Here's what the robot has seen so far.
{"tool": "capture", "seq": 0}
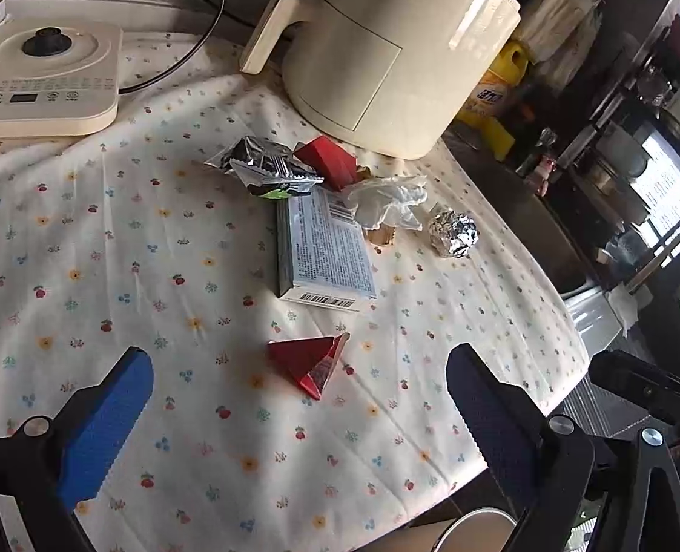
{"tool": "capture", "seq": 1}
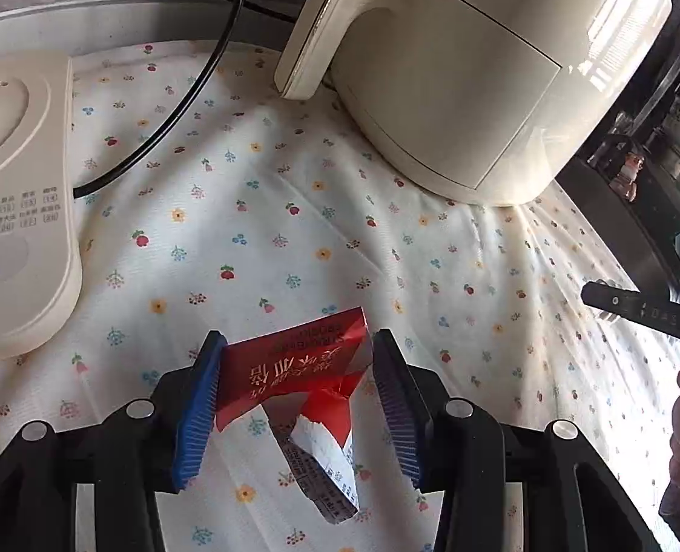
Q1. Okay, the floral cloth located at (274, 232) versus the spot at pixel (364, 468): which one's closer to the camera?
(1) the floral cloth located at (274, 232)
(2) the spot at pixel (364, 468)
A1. 2

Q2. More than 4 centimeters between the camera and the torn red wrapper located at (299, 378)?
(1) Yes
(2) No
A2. 1

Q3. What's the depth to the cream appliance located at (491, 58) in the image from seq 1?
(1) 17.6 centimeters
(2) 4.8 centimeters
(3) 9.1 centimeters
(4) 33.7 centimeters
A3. 1

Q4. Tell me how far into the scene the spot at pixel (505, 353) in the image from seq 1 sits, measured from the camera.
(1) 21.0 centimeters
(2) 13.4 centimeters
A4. 1

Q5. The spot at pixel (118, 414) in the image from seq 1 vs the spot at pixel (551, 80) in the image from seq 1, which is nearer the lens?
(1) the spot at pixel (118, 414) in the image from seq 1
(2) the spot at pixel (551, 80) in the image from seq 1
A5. 1

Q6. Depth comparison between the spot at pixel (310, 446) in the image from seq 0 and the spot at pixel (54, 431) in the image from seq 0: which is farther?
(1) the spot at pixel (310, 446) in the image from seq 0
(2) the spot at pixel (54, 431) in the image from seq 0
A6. 1

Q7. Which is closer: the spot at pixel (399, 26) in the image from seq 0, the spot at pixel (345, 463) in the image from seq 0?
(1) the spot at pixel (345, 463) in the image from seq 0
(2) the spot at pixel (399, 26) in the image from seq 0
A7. 1

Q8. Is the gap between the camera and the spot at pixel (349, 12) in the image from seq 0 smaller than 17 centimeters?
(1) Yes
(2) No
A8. 2

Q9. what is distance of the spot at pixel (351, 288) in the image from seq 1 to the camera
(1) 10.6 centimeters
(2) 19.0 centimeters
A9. 2

